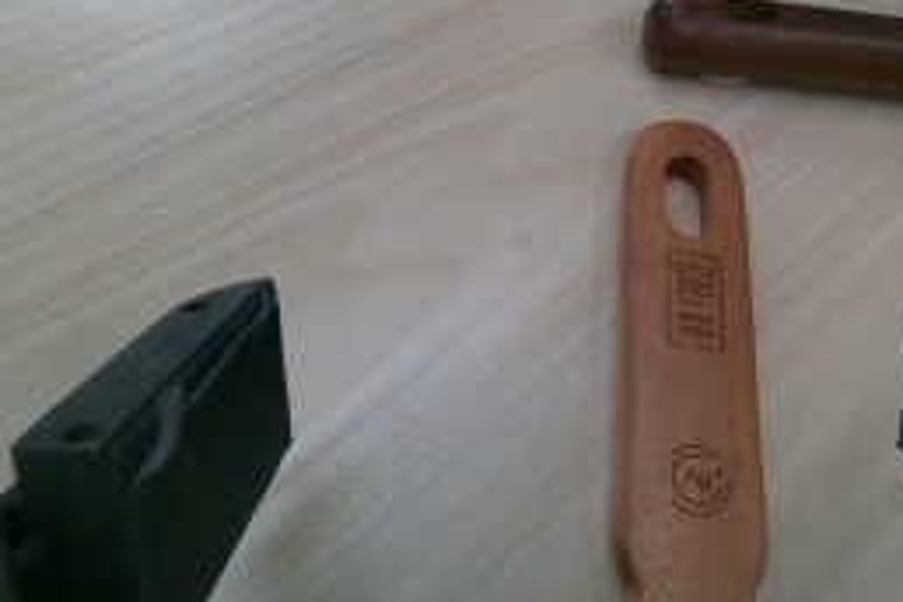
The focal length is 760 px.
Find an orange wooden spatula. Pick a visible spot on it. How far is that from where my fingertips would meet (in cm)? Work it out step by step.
Where the fingertips would meet: pixel (583, 320), depth ≈ 11.4 cm
Orange wooden spatula: pixel (687, 428), depth ≈ 13.2 cm
Forward = object depth - fingertip depth = 13.2 - 11.4 = 1.8 cm
Right of the fingertips ≈ 2.0 cm
Down from the fingertips ≈ 2.0 cm
Total distance = sqrt(forward^2 + right^2 + down^2) = sqrt(1.8^2 + 2.0^2 + 2.0^2) = 3.4 cm
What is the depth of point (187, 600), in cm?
7.0
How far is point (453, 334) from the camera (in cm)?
14.3
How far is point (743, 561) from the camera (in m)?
0.123
